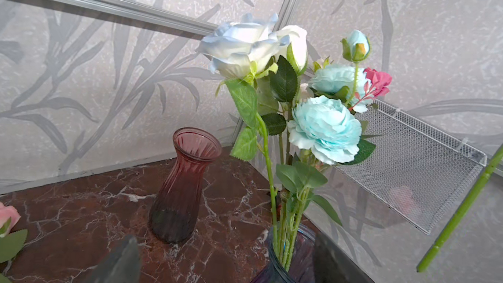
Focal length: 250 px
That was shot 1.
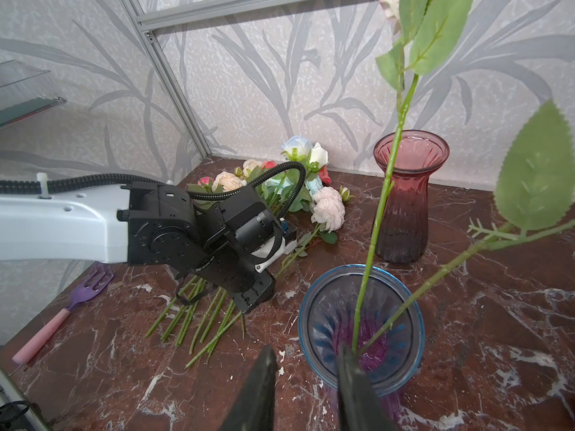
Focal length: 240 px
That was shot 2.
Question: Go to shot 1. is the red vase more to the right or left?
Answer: Left.

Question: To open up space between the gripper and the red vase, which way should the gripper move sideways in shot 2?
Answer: Left.

